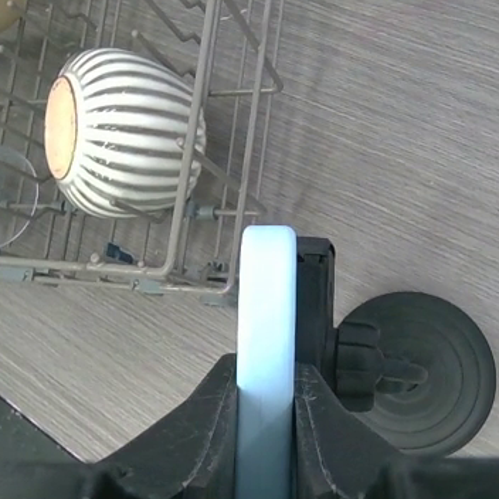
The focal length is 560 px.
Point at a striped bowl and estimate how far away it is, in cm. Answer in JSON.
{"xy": [119, 109], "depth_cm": 30.3}
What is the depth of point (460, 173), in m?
0.379
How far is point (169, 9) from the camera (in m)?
0.465
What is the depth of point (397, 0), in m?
0.407
